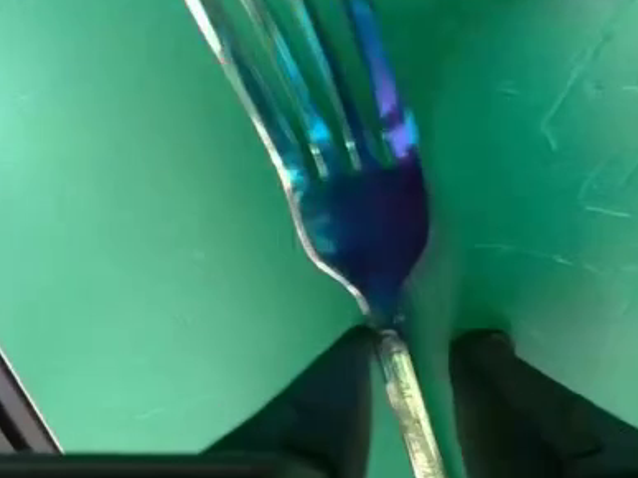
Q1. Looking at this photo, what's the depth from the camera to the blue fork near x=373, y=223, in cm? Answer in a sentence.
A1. The blue fork near x=373, y=223 appears at a camera distance of 8.2cm.

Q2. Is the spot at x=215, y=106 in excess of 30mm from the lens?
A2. Yes.

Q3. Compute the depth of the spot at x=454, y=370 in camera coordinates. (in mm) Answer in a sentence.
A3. The estimated depth of the spot at x=454, y=370 from the camera is 94mm.

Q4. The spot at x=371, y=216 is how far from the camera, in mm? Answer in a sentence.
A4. In this image, the depth of the spot at x=371, y=216 is roughly 82mm.

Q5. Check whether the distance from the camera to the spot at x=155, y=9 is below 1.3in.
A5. No.

